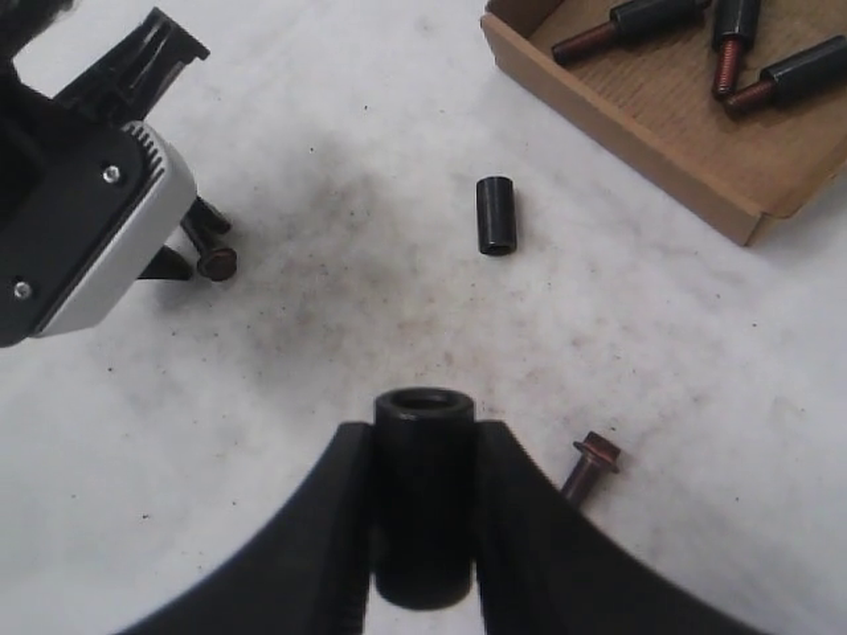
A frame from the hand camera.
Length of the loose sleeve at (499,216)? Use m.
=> ~0.037 m
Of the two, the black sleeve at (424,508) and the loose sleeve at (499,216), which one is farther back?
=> the loose sleeve
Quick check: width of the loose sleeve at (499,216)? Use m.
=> ~0.018 m
